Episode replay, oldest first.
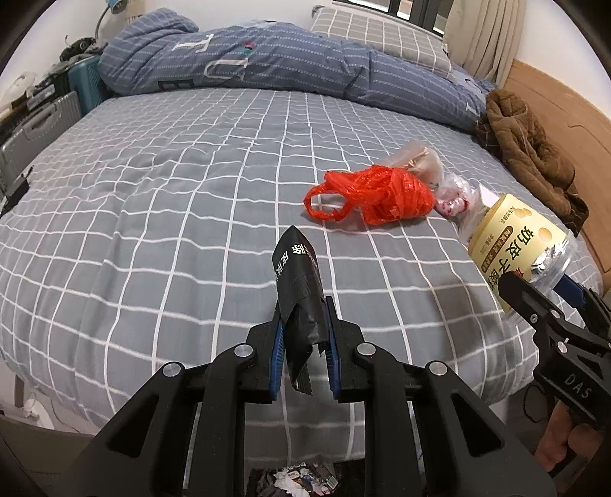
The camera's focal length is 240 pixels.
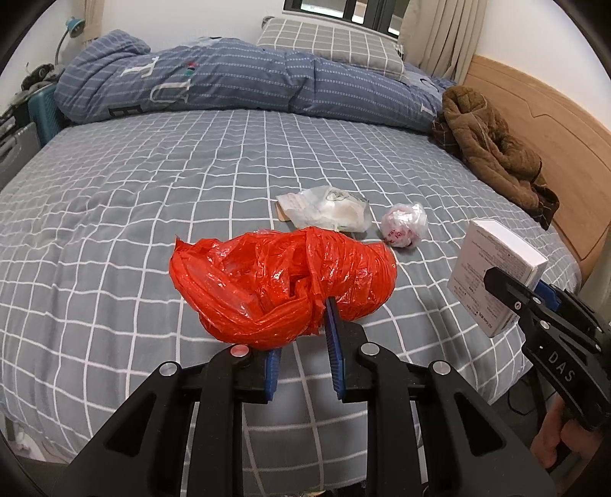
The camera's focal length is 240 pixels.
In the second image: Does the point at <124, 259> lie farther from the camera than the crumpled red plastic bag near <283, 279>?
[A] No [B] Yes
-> [B]
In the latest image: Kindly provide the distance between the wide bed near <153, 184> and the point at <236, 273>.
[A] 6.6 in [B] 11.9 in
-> [B]
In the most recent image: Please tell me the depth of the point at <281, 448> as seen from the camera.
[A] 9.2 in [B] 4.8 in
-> [B]
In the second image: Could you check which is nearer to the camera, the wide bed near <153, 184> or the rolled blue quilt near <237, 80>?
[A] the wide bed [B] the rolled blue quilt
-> [A]
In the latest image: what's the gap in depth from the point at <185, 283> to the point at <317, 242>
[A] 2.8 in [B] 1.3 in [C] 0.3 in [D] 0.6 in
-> [B]
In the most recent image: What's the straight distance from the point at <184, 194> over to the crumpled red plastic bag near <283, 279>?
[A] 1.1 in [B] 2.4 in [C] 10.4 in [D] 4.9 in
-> [C]
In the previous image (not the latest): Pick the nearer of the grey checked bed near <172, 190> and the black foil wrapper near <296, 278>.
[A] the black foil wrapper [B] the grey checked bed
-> [A]
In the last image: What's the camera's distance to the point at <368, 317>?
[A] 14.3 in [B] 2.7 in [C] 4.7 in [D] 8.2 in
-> [D]
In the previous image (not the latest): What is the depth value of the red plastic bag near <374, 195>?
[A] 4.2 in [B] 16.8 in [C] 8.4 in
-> [C]
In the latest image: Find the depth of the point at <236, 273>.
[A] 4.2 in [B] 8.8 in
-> [A]
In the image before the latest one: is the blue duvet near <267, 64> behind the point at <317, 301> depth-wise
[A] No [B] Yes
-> [B]
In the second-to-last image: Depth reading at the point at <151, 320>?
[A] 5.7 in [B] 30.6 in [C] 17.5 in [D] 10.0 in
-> [A]
